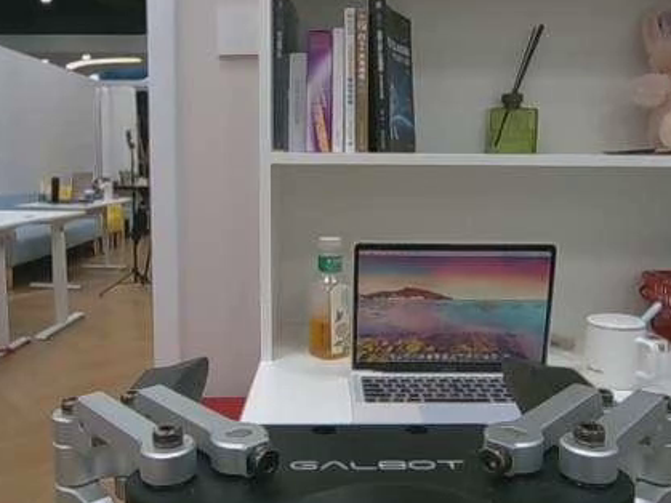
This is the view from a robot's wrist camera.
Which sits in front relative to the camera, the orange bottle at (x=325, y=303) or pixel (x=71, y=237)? orange bottle at (x=325, y=303)
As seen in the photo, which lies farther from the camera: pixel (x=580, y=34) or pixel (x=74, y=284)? pixel (x=74, y=284)
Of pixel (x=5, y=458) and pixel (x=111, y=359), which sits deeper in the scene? pixel (x=111, y=359)
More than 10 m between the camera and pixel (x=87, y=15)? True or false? False
